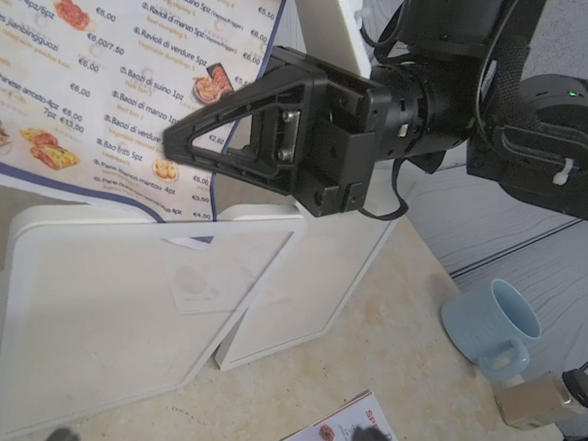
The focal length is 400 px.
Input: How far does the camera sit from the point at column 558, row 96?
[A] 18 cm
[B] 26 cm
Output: B
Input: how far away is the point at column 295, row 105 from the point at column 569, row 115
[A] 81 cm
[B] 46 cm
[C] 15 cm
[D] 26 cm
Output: C
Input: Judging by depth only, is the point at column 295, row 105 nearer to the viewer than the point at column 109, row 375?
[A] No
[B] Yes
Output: B
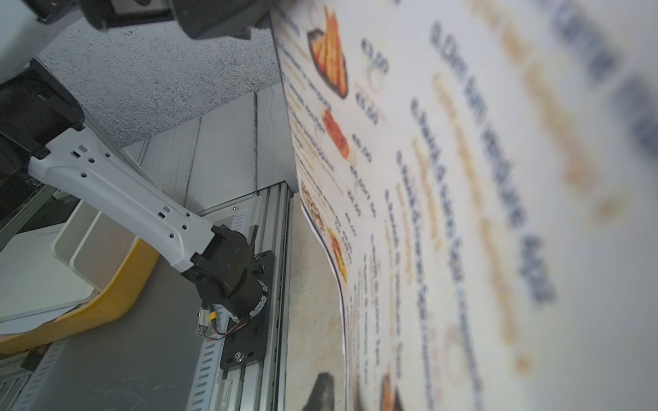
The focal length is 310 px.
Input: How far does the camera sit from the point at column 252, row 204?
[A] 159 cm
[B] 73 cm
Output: B
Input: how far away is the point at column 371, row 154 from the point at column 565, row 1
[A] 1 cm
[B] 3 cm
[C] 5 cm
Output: C
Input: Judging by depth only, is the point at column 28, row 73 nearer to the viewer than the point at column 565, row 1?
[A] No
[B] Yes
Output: A
